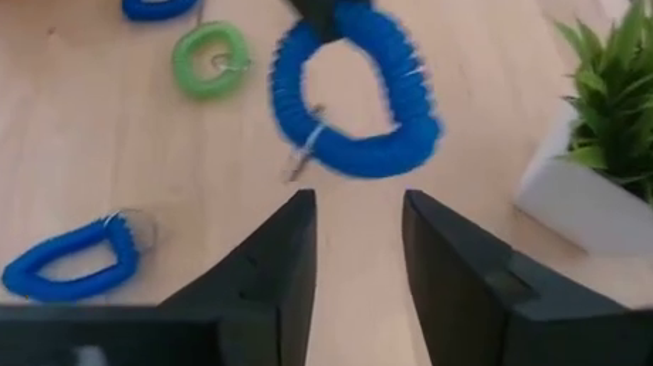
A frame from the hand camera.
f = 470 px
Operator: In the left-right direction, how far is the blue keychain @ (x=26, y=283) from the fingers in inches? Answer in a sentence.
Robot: The TCP must translate sideways to align with the blue keychain @ (x=26, y=283), by 5.5 in left.
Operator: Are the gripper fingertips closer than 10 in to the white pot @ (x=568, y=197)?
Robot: Yes.
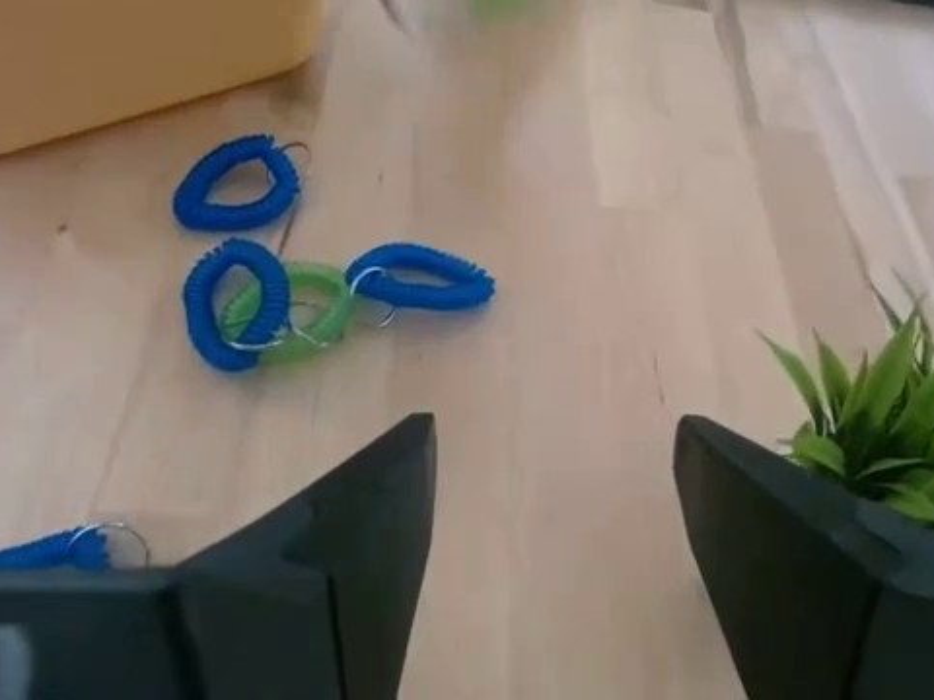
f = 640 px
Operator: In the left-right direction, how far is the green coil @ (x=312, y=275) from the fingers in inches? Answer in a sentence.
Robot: The TCP must translate sideways to align with the green coil @ (x=312, y=275), by 3.4 in left.
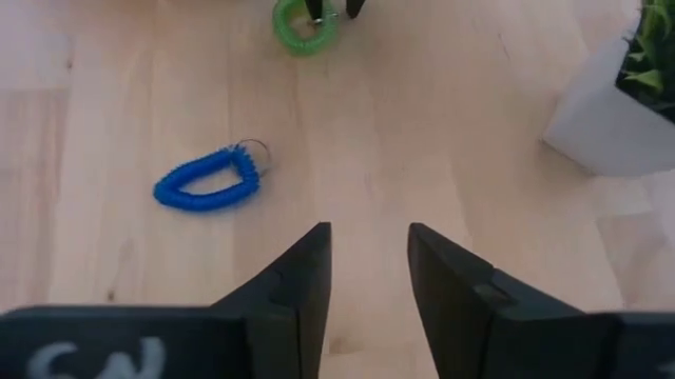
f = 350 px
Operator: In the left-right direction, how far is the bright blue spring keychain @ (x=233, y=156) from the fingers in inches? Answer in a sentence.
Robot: The TCP must translate sideways to align with the bright blue spring keychain, by 2.8 in left.
